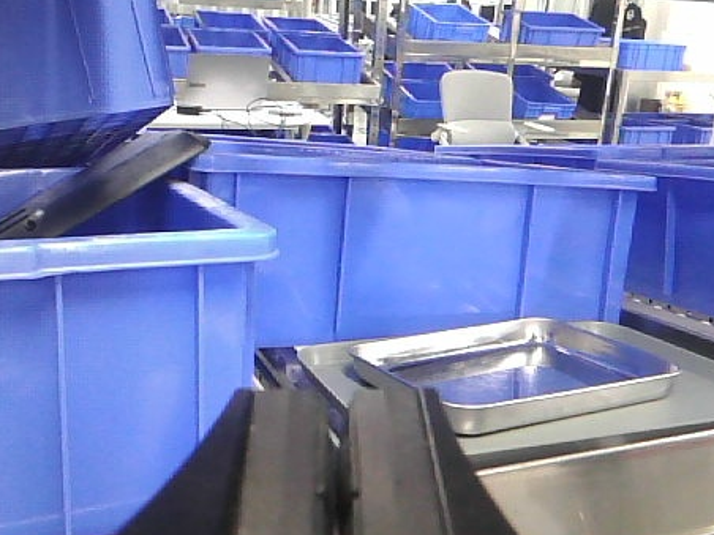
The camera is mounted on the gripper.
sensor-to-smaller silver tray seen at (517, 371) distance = 72.4 cm
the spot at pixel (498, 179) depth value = 75.8 cm
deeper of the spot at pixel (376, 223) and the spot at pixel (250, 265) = The spot at pixel (376, 223)
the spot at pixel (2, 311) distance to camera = 38.6 cm
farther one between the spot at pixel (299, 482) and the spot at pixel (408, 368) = The spot at pixel (408, 368)
